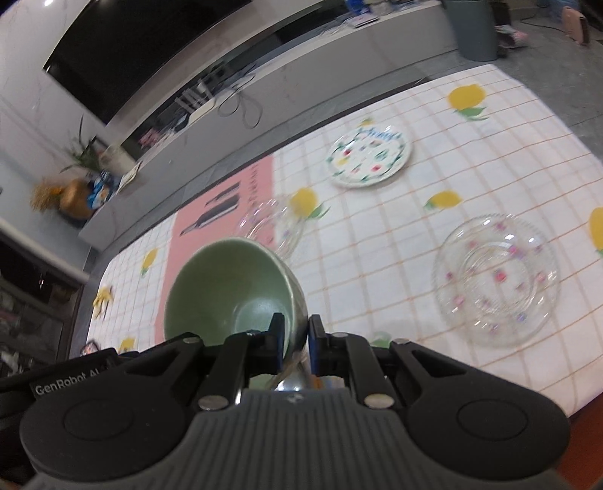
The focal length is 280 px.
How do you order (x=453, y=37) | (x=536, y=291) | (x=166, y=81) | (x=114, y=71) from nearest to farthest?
(x=536, y=291) → (x=453, y=37) → (x=114, y=71) → (x=166, y=81)

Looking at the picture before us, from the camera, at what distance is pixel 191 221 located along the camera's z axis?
59.7cm

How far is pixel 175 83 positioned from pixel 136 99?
0.28 metres

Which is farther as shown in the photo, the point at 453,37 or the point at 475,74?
the point at 453,37

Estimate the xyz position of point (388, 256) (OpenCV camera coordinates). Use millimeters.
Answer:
(107, 2, 322)

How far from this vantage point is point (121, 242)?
1905mm

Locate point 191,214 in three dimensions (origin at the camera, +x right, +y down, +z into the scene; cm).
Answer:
(-24.1, -9.2, 61.0)

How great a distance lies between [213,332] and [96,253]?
270.4 centimetres

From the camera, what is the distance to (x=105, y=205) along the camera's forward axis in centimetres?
171.4

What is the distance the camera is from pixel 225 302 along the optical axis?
174 mm

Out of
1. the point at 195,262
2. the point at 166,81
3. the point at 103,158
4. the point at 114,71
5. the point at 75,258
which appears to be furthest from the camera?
the point at 75,258

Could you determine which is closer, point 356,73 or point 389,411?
point 389,411

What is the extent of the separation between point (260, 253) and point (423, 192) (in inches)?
10.83

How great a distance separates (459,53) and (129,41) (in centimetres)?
176.0

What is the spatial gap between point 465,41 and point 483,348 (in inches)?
58.04

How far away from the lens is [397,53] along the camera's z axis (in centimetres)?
110.4

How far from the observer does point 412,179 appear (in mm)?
355

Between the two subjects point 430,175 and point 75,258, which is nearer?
point 430,175

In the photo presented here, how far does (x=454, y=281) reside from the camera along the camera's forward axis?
263 mm

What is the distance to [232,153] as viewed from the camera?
1532 millimetres

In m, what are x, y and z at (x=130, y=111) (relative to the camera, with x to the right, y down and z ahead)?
(-1.077, -0.923, 1.414)

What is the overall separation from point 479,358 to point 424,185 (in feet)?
0.75

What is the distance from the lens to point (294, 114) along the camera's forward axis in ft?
4.53
